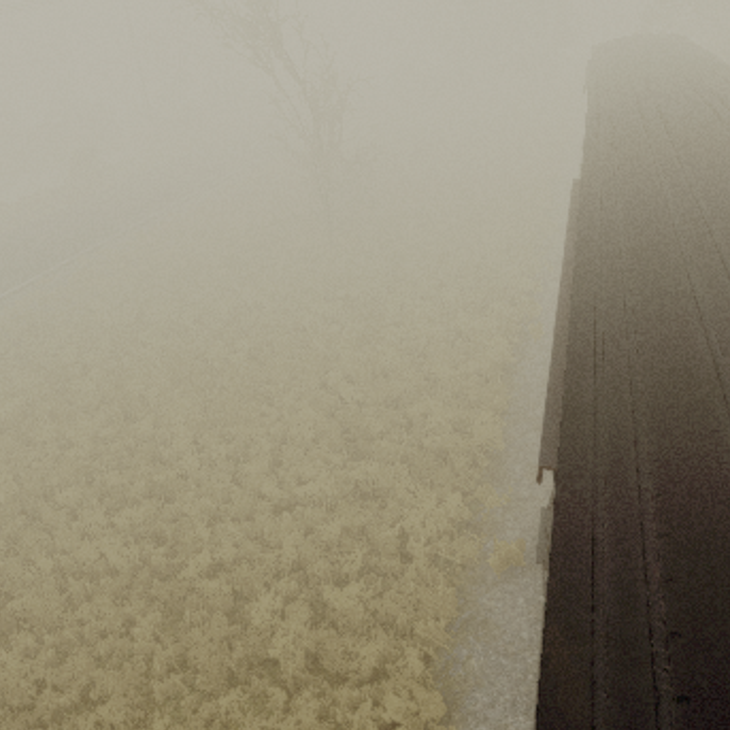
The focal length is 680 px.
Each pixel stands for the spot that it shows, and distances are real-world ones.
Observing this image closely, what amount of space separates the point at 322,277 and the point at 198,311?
4.31m

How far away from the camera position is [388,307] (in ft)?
67.3

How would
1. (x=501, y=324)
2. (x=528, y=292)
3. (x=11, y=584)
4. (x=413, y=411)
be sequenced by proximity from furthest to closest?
(x=528, y=292)
(x=501, y=324)
(x=413, y=411)
(x=11, y=584)

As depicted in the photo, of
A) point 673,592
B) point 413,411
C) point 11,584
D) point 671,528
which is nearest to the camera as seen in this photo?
point 673,592

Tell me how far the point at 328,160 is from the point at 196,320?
9128mm

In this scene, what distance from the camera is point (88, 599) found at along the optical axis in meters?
11.0

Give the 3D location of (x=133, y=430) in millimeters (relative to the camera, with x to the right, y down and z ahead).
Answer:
(-5320, 1490, 15015)

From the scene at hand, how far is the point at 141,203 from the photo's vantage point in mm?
34464

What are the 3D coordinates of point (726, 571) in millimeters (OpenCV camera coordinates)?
(1711, 985, 3612)

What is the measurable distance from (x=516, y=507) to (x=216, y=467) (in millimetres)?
5734

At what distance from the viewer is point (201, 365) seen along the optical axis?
17723mm

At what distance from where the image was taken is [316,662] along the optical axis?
9.89 m

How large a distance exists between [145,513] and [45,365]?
871 centimetres

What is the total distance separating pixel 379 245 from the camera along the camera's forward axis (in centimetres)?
2584

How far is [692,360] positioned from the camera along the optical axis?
5427 mm

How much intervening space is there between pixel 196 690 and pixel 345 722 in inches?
84.3

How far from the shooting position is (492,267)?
2228 cm

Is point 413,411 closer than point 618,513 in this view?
No

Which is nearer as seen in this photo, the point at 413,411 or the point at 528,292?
the point at 413,411

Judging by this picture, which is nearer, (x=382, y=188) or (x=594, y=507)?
(x=594, y=507)
